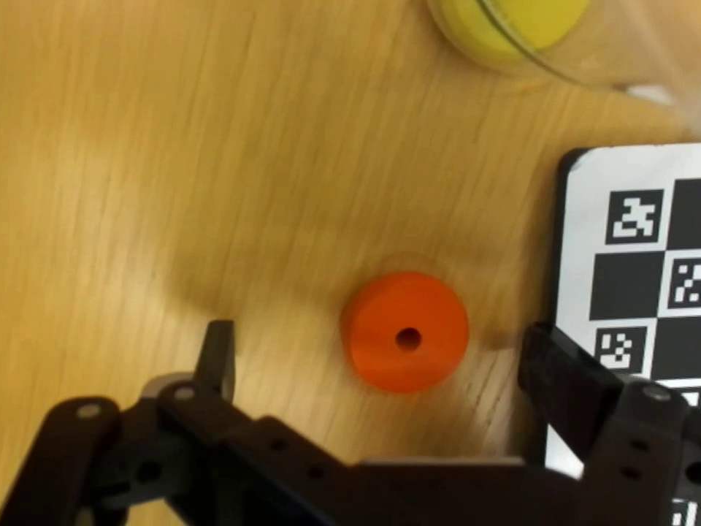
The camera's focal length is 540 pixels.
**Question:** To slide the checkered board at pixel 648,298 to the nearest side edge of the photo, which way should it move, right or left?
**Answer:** right

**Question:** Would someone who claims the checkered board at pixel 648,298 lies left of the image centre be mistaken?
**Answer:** yes

